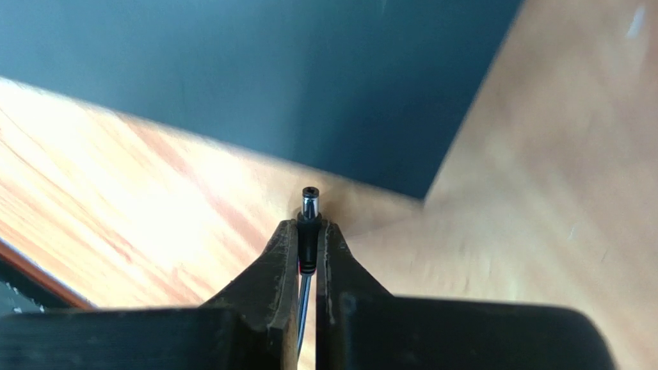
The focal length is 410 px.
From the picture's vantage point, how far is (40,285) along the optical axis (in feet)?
0.731

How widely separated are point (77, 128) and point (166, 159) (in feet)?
0.116

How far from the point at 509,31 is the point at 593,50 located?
0.021 m

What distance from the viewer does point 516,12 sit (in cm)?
9.6

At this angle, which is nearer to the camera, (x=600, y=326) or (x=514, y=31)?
(x=514, y=31)

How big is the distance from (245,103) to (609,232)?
115 millimetres

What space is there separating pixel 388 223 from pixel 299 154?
0.156 ft

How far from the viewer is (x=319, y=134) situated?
4.30 inches

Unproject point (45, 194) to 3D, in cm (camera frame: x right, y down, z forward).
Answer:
(-12.4, 0.4, 17.2)

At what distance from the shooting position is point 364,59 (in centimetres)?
9.9

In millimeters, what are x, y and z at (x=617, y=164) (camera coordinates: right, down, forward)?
(79, -6, 116)

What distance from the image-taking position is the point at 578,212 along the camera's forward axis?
0.128m

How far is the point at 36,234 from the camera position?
0.192m

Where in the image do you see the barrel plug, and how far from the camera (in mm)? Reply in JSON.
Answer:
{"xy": [309, 205], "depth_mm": 138}

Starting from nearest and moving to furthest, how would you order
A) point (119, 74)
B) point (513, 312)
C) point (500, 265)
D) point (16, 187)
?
point (513, 312)
point (119, 74)
point (500, 265)
point (16, 187)

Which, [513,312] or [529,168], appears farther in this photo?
[529,168]

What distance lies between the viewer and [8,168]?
0.548 feet

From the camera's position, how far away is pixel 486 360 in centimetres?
3.2
